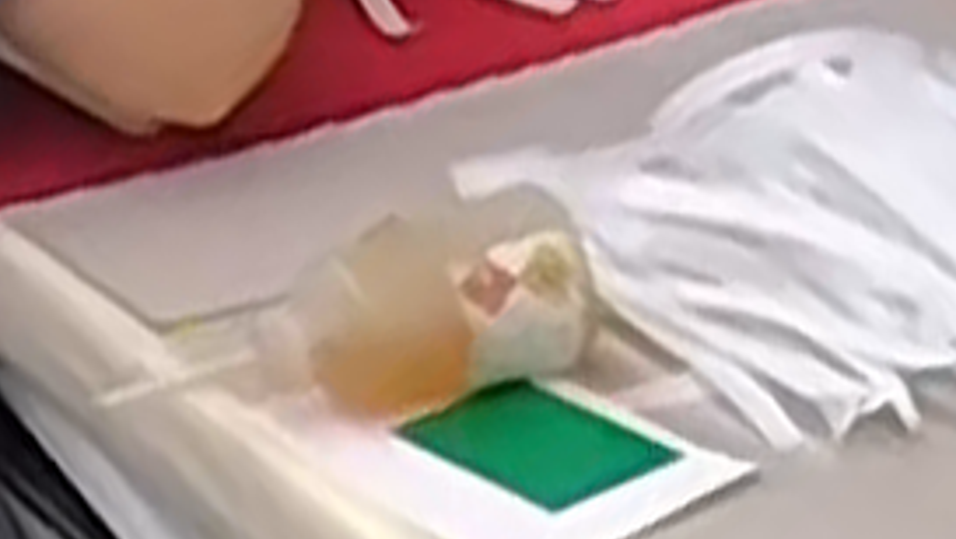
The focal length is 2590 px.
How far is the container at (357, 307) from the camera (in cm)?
89.0
